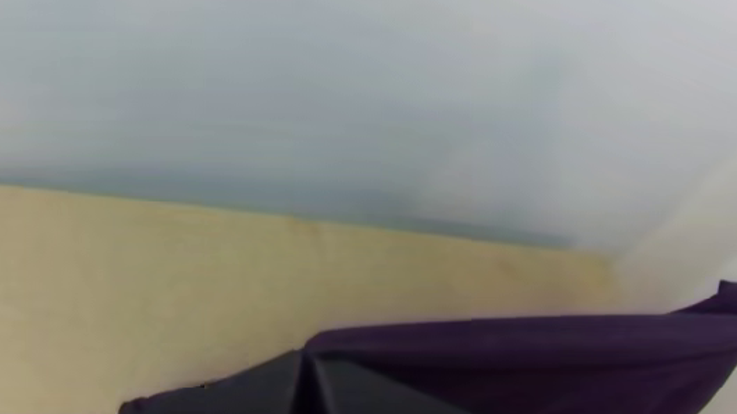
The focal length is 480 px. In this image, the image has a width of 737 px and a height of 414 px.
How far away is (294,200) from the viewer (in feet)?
1.871

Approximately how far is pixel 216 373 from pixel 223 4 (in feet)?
1.059

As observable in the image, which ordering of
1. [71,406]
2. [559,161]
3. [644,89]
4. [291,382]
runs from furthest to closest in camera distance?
[559,161], [644,89], [71,406], [291,382]

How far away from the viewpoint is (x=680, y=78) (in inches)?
20.62

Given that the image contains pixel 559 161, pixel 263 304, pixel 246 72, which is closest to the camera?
pixel 246 72

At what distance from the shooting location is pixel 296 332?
1.533 ft

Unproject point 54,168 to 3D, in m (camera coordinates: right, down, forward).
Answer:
(-0.329, -0.046, 0.429)

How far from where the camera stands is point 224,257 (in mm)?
483

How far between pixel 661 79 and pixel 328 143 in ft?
1.429

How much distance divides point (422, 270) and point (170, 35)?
0.399 m

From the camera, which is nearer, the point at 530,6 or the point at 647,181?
the point at 530,6

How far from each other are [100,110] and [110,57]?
6.4 centimetres

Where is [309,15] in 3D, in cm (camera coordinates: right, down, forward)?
(-4.6, -16.3, 38.3)

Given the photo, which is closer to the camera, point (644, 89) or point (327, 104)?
point (327, 104)

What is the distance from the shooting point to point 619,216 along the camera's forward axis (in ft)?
2.565

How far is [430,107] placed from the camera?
19.71 inches

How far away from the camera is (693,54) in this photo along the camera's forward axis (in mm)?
491

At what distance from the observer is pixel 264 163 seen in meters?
0.510

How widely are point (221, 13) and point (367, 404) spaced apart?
0.369m

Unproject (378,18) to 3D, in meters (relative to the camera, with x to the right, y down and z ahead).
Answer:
(0.013, -0.165, 0.400)

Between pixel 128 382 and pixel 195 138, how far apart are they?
0.812ft

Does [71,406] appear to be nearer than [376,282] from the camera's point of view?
Yes

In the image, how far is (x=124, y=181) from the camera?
1.558 feet
